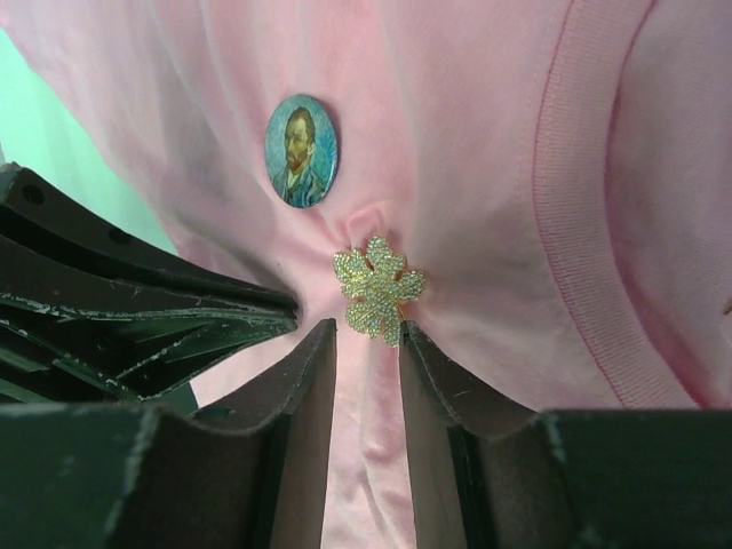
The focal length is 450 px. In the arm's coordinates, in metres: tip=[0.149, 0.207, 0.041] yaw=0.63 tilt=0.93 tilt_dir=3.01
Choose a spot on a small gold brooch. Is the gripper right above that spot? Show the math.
Small gold brooch: at (378, 283)
Going straight down, the gripper lands at: (409, 310)
Offset right in the image ≈ -0.014 m
Offset up in the image ≈ 0.009 m
Image right, in the arm's axes = (cos(yaw), sin(yaw)) = (cos(0.63), sin(0.63)) = (0.808, 0.589)
Image up, in the arm's axes = (-sin(yaw), cos(yaw)) = (-0.589, 0.808)
Move = offset right · image right + offset up · image up = -0.014 · (0.808, 0.589) + 0.009 · (-0.589, 0.808) = (-0.017, -0.001) m
New position = tip + move = (0.149, 0.207) + (-0.017, -0.001) = (0.132, 0.206) m
Length of the move = √((-0.017)² + (-0.001)²) = 0.017 m
Lined up (within 0.02 m)? 0.017 < 0.02, so yes
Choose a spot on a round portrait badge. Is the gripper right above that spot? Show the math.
Round portrait badge: at (301, 145)
Going straight down, the gripper lands at: (409, 310)
Offset right in the image ≈ -0.053 m
Offset up in the image ≈ 0.058 m
Image right, in the arm's axes = (cos(yaw), sin(yaw)) = (cos(0.63), sin(0.63)) = (0.808, 0.589)
Image up, in the arm's axes = (-sin(yaw), cos(yaw)) = (-0.589, 0.808)
Move = offset right · image right + offset up · image up = -0.053 · (0.808, 0.589) + 0.058 · (-0.589, 0.808) = (-0.077, 0.016) m
New position = tip + move = (0.149, 0.207) + (-0.077, 0.016) = (0.072, 0.223) m
Length of the move = √((-0.077)² + 0.016²) = 0.079 m
Lined up (within 0.02 m)? 0.079 ≥ 0.02, so no
